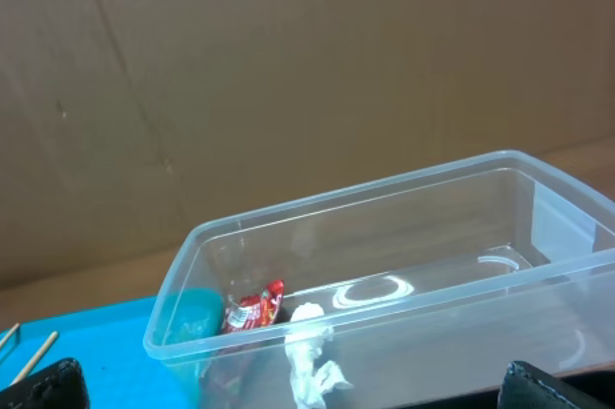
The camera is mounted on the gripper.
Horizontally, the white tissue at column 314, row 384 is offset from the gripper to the right.
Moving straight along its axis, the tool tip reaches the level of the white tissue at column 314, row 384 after 14.7 cm.
